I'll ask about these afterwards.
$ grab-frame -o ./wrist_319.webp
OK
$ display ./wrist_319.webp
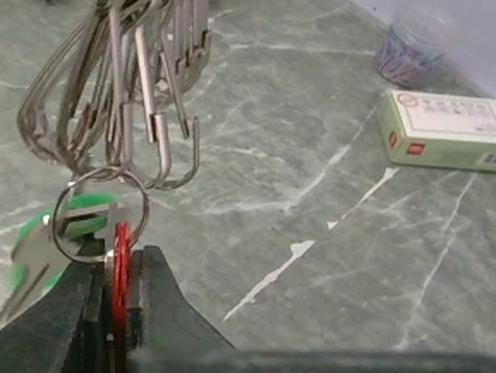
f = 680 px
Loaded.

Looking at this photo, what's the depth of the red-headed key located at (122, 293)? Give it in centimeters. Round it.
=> Measured from the camera, the red-headed key located at (122, 293) is 11 cm away.
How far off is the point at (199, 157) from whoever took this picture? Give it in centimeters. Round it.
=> From the viewpoint of this photo, the point at (199, 157) is 52 cm away.
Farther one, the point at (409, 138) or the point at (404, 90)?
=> Measured from the camera, the farther of the point at (409, 138) and the point at (404, 90) is the point at (404, 90).
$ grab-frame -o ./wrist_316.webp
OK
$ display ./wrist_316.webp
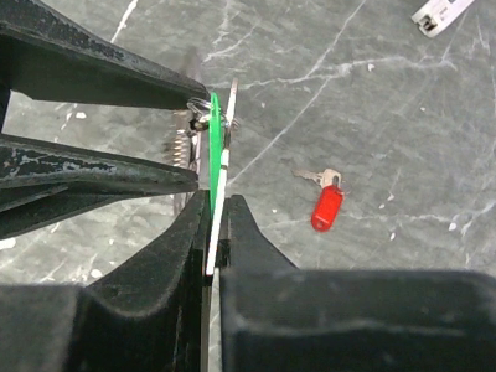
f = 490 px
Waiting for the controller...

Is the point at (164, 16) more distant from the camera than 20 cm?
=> Yes.
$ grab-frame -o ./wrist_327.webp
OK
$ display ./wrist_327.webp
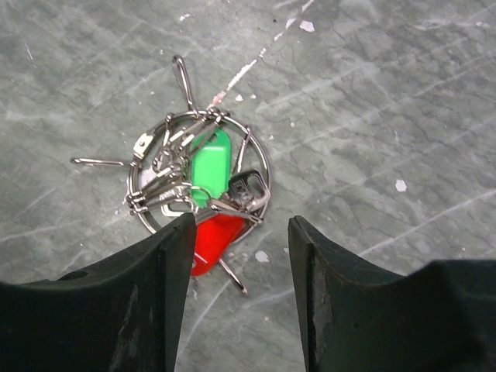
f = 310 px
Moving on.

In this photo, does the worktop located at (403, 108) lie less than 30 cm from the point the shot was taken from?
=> Yes.
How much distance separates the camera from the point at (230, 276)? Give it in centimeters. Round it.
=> The depth of the point at (230, 276) is 18 cm.
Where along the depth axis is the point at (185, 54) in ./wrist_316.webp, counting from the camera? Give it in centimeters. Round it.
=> The camera is separated from the point at (185, 54) in ./wrist_316.webp by 48 cm.
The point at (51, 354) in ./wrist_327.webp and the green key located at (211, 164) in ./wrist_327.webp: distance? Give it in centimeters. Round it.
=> Measured point to point, the point at (51, 354) in ./wrist_327.webp and the green key located at (211, 164) in ./wrist_327.webp are 14 cm apart.
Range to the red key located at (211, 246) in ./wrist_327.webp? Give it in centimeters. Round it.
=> The photo places the red key located at (211, 246) in ./wrist_327.webp at a depth of 17 cm.
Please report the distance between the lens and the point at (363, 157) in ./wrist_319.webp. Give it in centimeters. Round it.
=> The point at (363, 157) in ./wrist_319.webp sits 57 cm from the camera.
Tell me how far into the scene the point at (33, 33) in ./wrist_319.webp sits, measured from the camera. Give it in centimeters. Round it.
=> The z-distance from the camera to the point at (33, 33) in ./wrist_319.webp is 57 cm.
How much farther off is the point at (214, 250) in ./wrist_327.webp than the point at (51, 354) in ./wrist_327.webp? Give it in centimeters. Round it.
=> The point at (214, 250) in ./wrist_327.webp is more remote from the camera than the point at (51, 354) in ./wrist_327.webp by 13 cm.
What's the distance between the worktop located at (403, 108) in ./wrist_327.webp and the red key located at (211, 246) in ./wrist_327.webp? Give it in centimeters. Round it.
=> A string stretched from the worktop located at (403, 108) in ./wrist_327.webp to the red key located at (211, 246) in ./wrist_327.webp would measure 14 cm.
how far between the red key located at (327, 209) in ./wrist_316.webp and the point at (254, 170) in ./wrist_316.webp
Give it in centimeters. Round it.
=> The segment joining the red key located at (327, 209) in ./wrist_316.webp and the point at (254, 170) in ./wrist_316.webp has a length of 8 cm.
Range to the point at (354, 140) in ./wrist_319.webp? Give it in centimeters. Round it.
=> The depth of the point at (354, 140) in ./wrist_319.webp is 58 cm.
